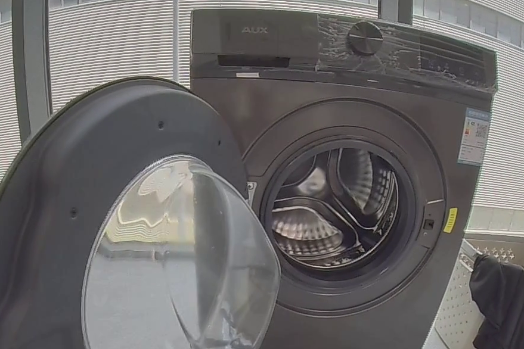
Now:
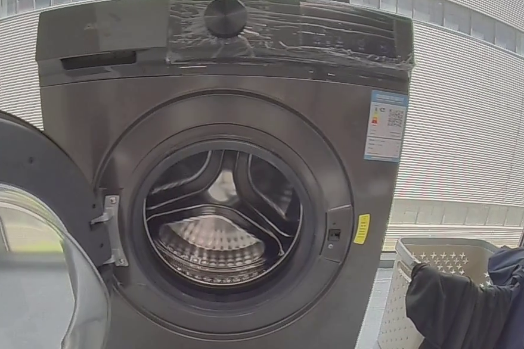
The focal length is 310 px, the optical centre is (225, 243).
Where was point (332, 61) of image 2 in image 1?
[441, 83]
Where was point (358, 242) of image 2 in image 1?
[446, 231]
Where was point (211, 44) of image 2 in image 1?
[353, 60]
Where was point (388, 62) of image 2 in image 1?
[480, 86]
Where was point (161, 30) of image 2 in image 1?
[312, 42]
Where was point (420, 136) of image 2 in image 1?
hidden
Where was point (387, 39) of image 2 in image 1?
[479, 67]
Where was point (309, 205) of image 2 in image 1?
[413, 197]
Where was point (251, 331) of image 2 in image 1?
[351, 308]
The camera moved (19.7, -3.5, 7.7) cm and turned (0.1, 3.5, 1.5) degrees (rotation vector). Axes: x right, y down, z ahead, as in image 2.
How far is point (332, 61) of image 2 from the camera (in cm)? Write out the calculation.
Match in image 1: (441, 83)
Lens distortion: too large to triangulate
Depth ≈ 39.6 cm
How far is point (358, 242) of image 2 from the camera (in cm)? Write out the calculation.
Match in image 1: (446, 231)
Lens distortion: too large to triangulate
Depth ≈ 52.3 cm
